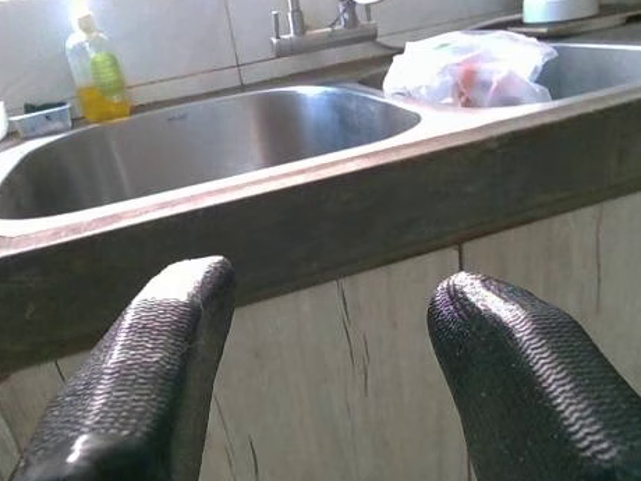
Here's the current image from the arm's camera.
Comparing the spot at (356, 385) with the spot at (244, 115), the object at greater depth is the spot at (244, 115).
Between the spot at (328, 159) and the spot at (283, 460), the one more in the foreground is the spot at (328, 159).
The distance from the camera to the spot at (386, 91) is 0.690 meters.
